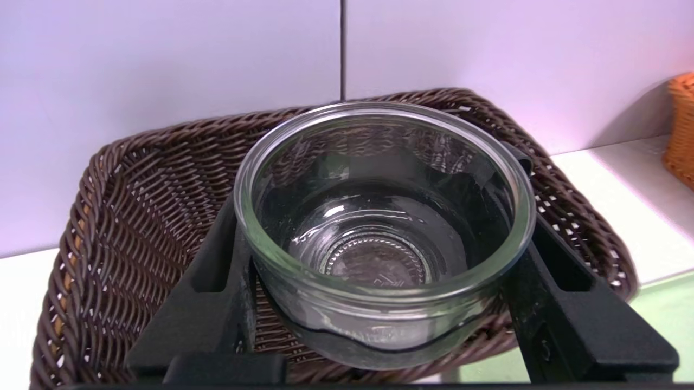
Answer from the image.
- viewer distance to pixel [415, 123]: 12.2 cm
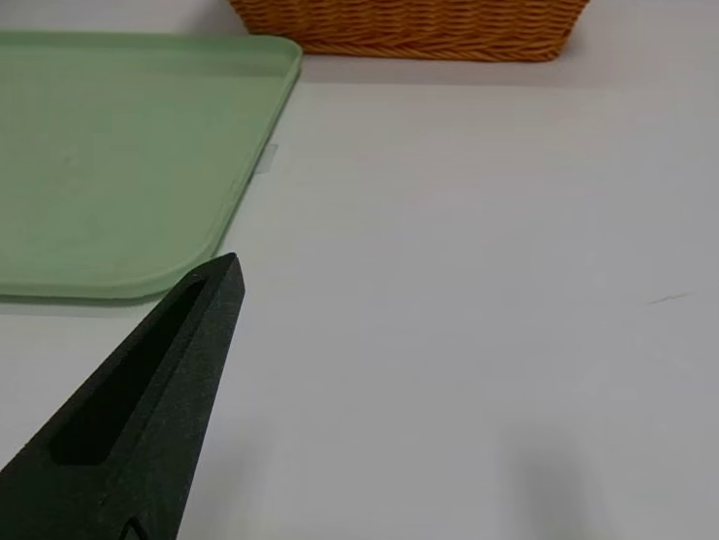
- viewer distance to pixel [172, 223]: 31.3 cm
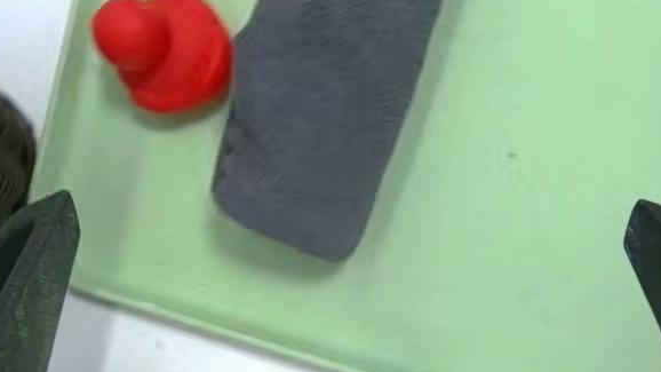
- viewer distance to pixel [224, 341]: 28.4 cm
